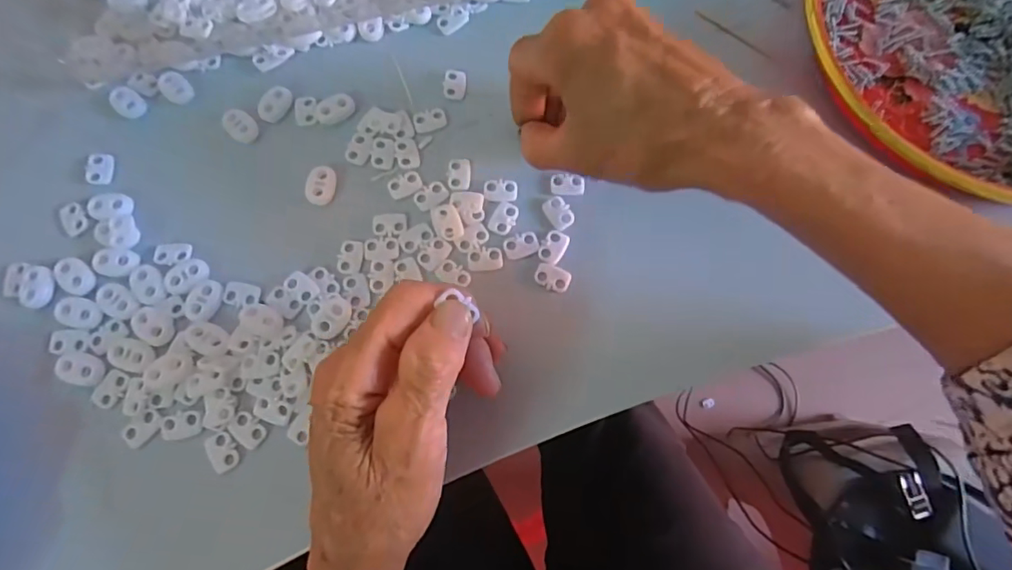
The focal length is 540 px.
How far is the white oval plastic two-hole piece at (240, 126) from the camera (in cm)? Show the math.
Endpoints: (222, 126), (258, 126)
True span ≈ 2.0 cm
Span in the image = 258 − 222 = 36 px
Distance from the camera = focal length × true span / span in the image = 540 × 2.0 / 36 = 30.0 cm
